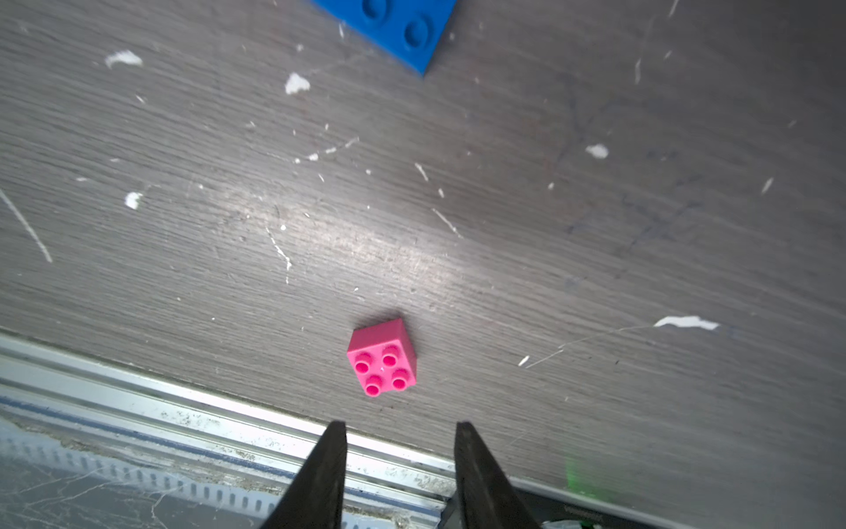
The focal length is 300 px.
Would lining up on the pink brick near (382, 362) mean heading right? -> no
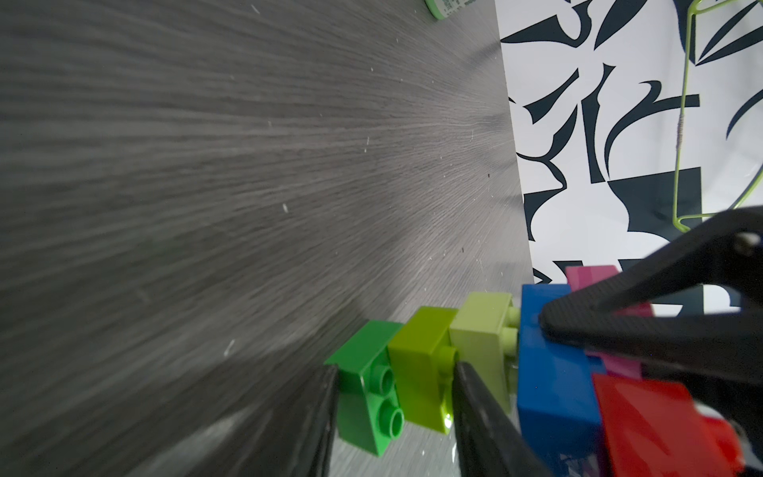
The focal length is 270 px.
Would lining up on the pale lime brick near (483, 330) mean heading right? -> yes
